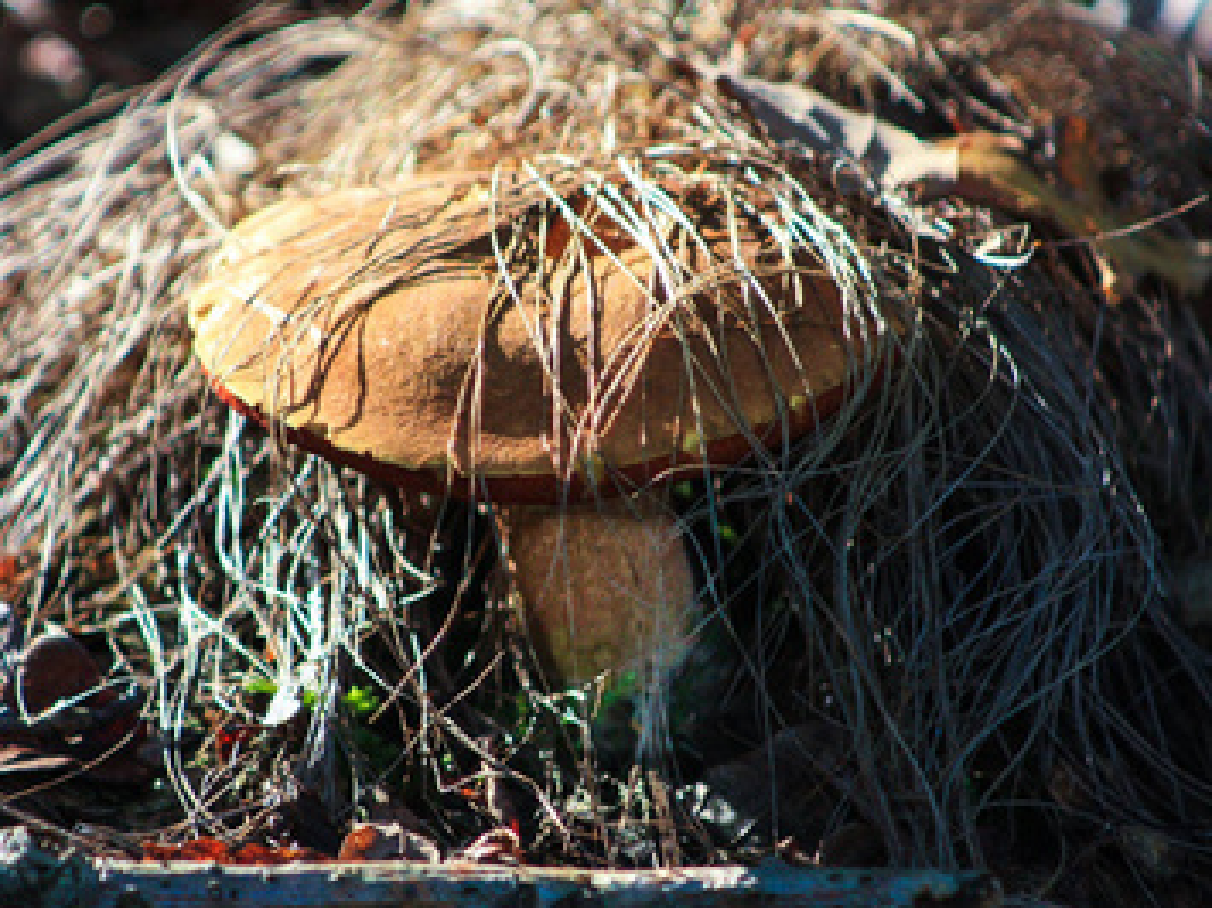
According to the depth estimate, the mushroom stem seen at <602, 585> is 325 mm from the camera.
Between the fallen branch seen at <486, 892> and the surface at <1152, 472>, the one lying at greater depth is the surface at <1152, 472>.
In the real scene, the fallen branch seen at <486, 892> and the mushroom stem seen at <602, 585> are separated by 73 mm, point to point.
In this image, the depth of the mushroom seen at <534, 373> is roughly 293 mm.
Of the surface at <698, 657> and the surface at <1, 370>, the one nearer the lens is the surface at <698, 657>.
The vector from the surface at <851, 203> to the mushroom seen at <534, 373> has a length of 95 mm.
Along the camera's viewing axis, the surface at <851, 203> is 354 mm out.
